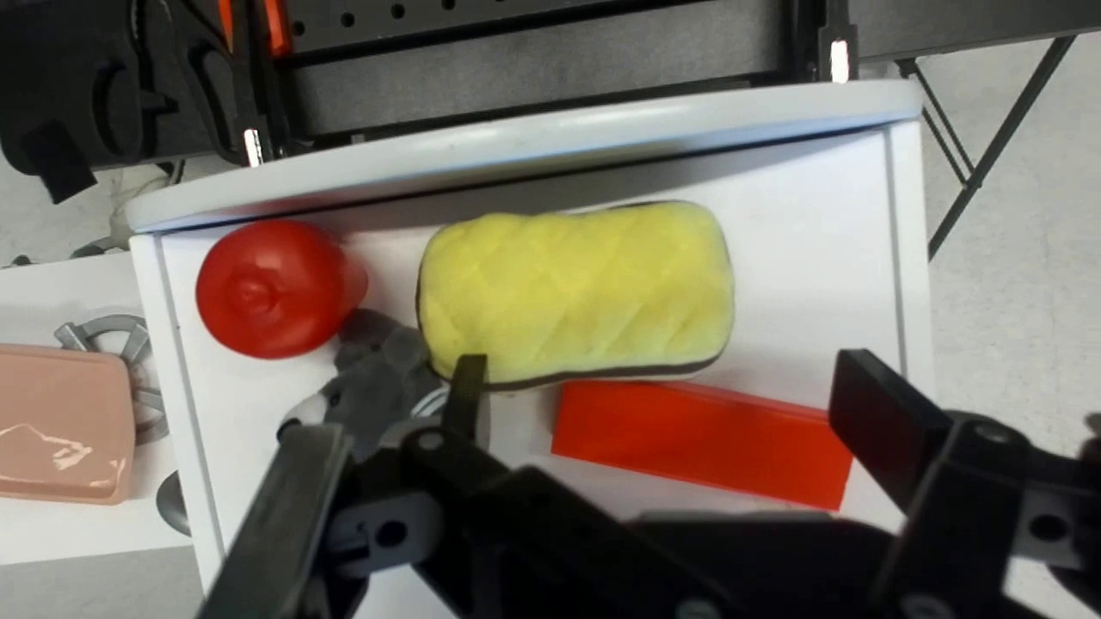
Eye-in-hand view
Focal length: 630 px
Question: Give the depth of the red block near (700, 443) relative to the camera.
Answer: ~19.7 centimeters

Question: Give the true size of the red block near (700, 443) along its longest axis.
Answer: ~9.1 centimeters

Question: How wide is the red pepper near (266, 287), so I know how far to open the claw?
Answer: ~4.1 centimeters

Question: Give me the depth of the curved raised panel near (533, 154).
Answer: ~15.5 centimeters

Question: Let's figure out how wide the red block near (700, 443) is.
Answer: ~3.1 centimeters

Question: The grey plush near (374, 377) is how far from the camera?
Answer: ~16.6 centimeters

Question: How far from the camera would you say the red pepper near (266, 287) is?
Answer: ~16.7 centimeters

